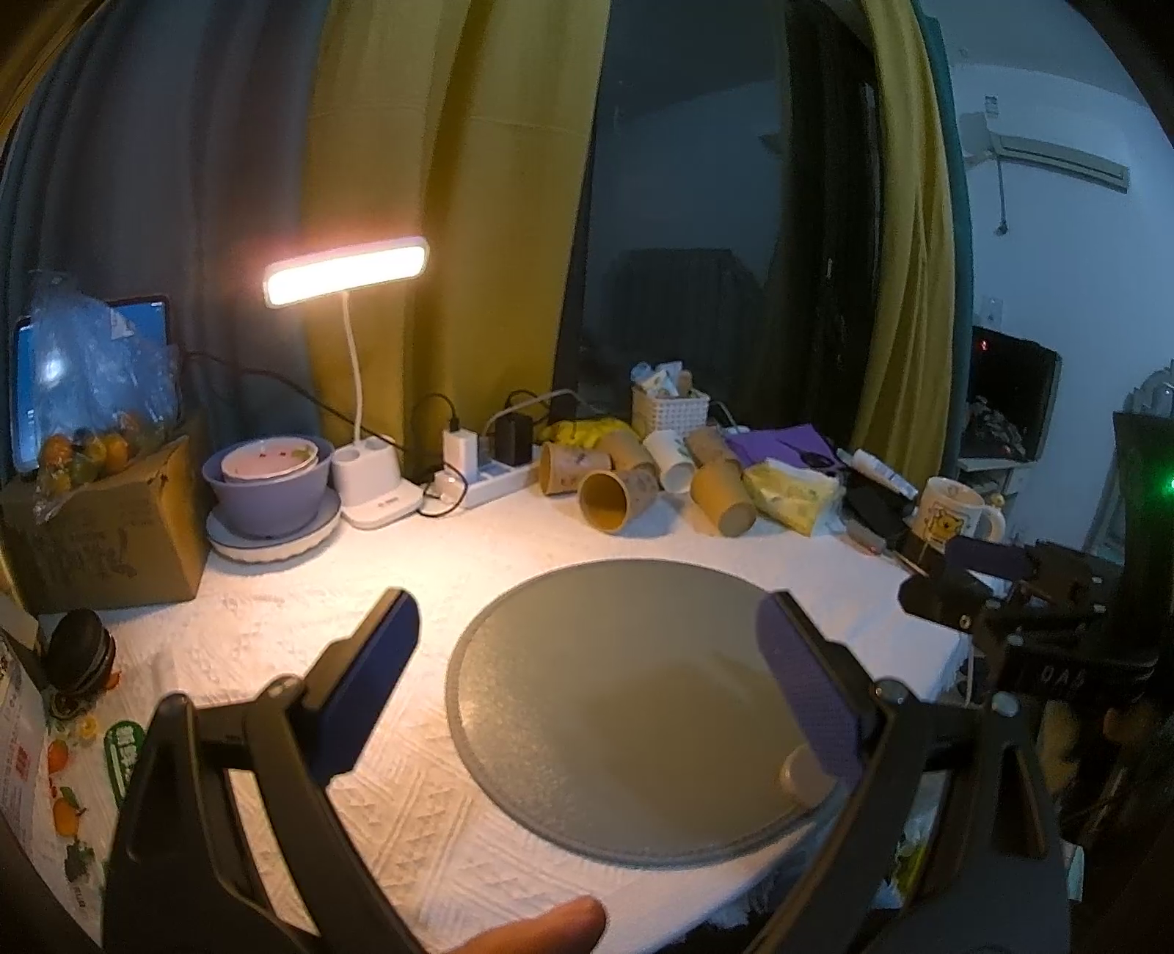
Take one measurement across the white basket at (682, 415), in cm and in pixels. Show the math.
Physical span ≈ 11.9 cm
Opposite edges: (632, 413), (707, 413)
Apparent span = 707 − 632 = 75 px
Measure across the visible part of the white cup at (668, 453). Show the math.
Physical span ≈ 9.8 cm
Opposite edges: (659, 431), (685, 492)
Apparent span = √((685 − 659)² + (492 − 431)²) = 66 px
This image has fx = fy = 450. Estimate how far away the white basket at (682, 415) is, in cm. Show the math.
Distance from the camera = focal length × physical span ÷ apparent span = 450 × 11.9 ÷ 75 = 71.4 cm
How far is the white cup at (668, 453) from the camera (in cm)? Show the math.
Distance from the camera = focal length × physical span ÷ apparent span = 450 × 9.8 ÷ 66 = 66.8 cm
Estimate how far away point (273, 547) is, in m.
0.377
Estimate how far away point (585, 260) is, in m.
0.672
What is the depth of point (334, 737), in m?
0.066
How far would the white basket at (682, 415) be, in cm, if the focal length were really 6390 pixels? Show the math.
Distance from the camera = focal length × physical span ÷ apparent span = 6390 × 11.9 ÷ 75 = 1013.9 cm
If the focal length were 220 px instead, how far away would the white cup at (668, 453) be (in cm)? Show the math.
Distance from the camera = focal length × physical span ÷ apparent span = 220 × 9.8 ÷ 66 = 32.7 cm
